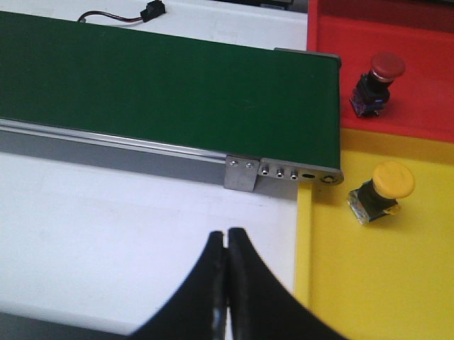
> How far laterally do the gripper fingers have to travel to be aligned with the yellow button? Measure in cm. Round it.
For the yellow button: 15 cm right.
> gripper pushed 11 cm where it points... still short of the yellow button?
yes
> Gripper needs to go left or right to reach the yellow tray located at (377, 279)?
For the yellow tray, it's right.
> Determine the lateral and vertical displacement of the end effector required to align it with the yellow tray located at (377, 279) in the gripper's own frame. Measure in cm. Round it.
It's 15 cm right and 16 cm down.
